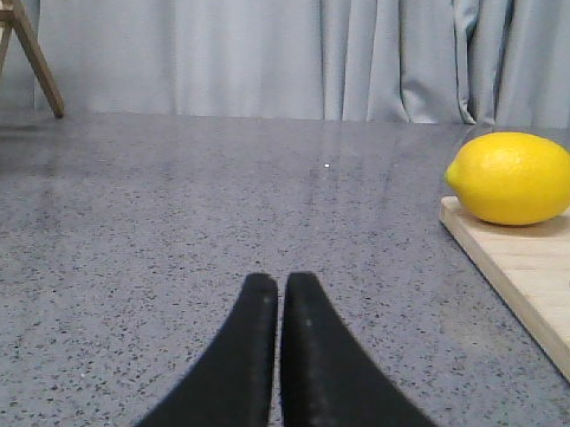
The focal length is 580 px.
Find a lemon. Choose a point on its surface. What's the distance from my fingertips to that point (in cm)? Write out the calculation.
Where the fingertips would meet: at (280, 314), depth ≈ 11.6 cm
Lemon: at (515, 178), depth ≈ 37.7 cm
Forward = object depth − fingertip depth = 37.7 − 11.6 = 26.1 cm
Right of the fingertips ≈ 15.0 cm
Down from the fingertips ≈ -1.4 cm
Total distance = √(forward² + right² + down²) = √(26.1² + 15.0² + (-1.4)²) = 30.1 cm
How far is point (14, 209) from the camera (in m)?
0.441
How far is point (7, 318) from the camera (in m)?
0.303
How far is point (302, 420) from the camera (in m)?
0.081
